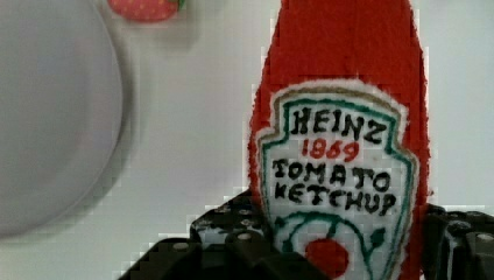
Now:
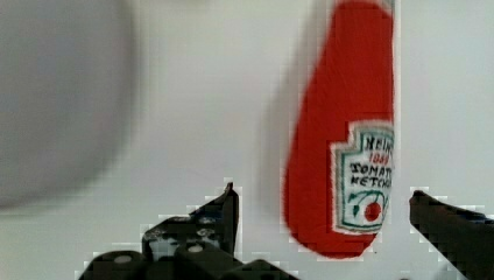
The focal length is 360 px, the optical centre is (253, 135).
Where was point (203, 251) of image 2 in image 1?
on the gripper
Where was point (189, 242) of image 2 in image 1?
on the gripper
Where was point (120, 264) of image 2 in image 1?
on the gripper
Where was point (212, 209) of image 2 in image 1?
on the gripper
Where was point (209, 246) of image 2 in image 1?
on the gripper
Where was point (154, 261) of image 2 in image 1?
on the gripper
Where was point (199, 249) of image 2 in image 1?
on the gripper
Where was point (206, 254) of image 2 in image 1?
on the gripper
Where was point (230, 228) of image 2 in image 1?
on the gripper
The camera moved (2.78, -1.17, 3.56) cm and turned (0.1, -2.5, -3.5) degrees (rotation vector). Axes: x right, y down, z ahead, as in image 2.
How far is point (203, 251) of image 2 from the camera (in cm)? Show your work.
In image 1: it moves with the camera, so can't triangulate
Depth by eye ≈ 10.1 cm
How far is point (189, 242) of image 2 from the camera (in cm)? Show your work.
In image 1: it moves with the camera, so can't triangulate
Depth by eye ≈ 10.7 cm
